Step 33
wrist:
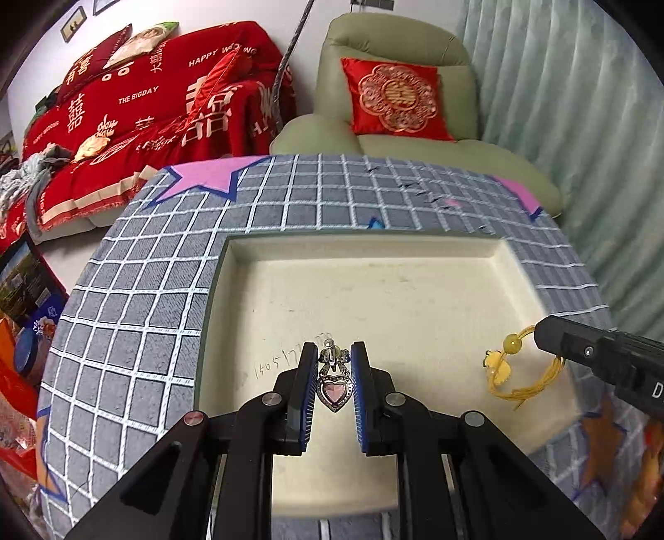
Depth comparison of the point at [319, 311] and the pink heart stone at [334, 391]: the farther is the point at [319, 311].
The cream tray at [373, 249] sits 24 cm from the camera.
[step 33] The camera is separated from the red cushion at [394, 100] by 75 cm.
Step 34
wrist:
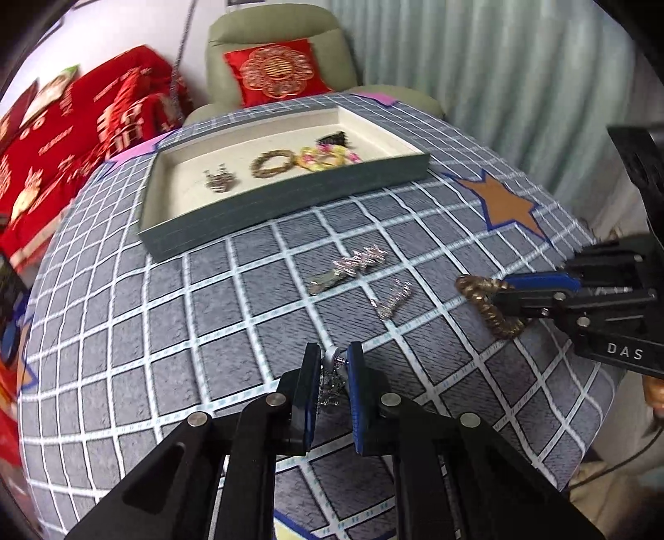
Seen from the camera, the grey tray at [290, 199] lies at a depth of 20 cm.
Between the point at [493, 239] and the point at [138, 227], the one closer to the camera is the point at [138, 227].
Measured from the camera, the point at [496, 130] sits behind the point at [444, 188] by 39 cm.
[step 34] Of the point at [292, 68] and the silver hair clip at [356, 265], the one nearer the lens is the silver hair clip at [356, 265].
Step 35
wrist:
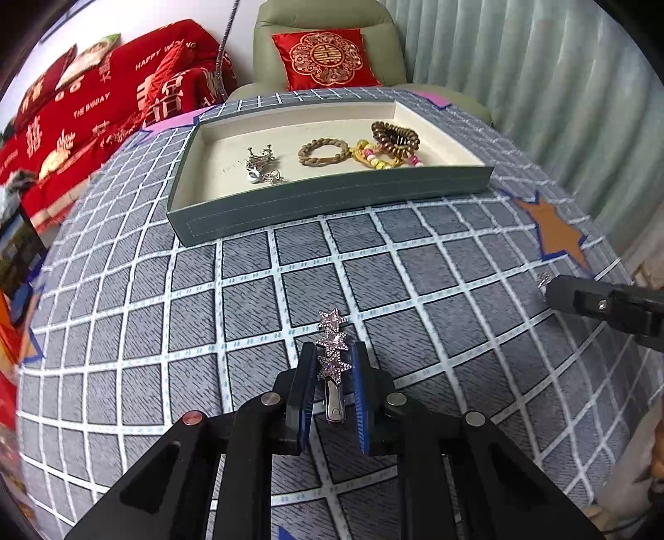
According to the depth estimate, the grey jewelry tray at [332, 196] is 18 cm from the camera.
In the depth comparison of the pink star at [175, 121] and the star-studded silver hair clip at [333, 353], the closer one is the star-studded silver hair clip.
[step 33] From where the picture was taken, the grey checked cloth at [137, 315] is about 19 cm away.
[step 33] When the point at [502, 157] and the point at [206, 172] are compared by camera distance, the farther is the point at [502, 157].
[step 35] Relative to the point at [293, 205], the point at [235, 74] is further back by 90 cm.
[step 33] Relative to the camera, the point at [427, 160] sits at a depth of 69 cm.
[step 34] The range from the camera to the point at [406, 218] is 22 cm.
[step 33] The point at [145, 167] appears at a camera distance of 68 cm.
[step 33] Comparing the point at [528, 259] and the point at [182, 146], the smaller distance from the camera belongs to the point at [528, 259].
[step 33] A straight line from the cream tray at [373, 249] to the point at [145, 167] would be 94 cm long.
